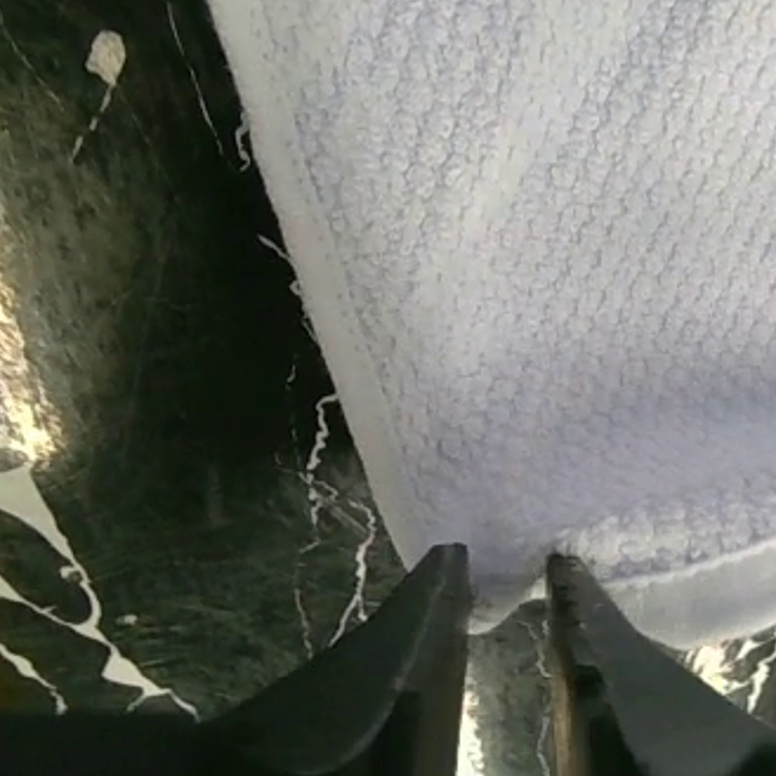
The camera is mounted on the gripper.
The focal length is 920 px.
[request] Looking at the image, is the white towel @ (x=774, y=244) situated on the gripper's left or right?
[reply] right
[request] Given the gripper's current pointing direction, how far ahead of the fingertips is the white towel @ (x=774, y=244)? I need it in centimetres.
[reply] 5.6 cm
